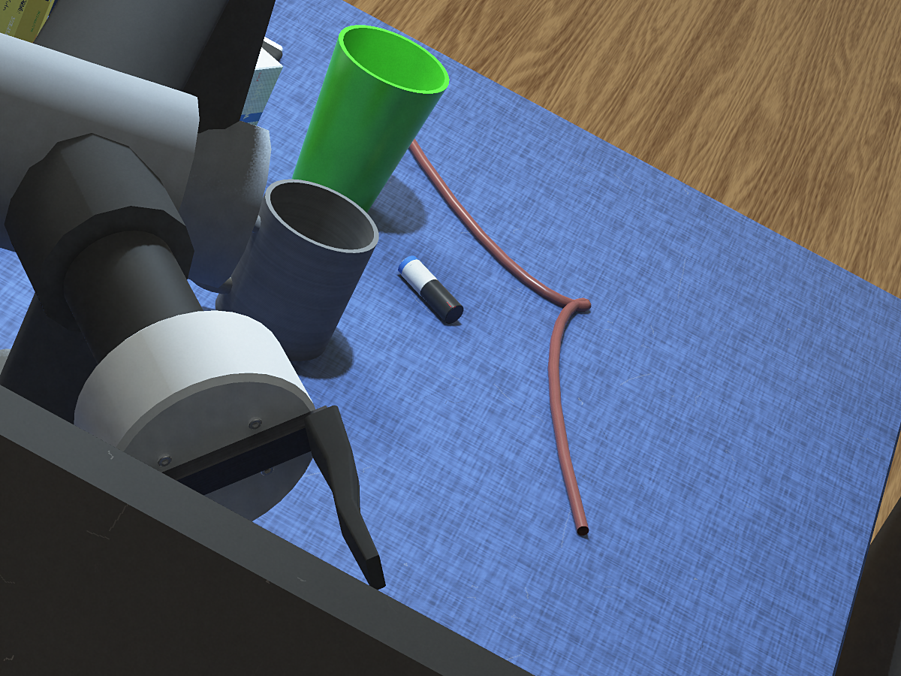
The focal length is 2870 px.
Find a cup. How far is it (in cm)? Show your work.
Location: (369, 111)
Edge pixels: (319, 95), (414, 137)
Apparent size = sqrt((414 - 319)^2 + (137 - 95)^2) = 104 px
Physical size: about 6.4 cm
Depth = focal length * physical size / apparent size = 2870 * 6.4 / 104 = 176.6 cm
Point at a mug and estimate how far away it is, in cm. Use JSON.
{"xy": [300, 265], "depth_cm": 159.3}
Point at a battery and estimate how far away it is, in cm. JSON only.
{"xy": [430, 289], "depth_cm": 174.0}
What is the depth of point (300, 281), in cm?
159.8
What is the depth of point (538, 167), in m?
1.968
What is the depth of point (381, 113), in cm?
173.5
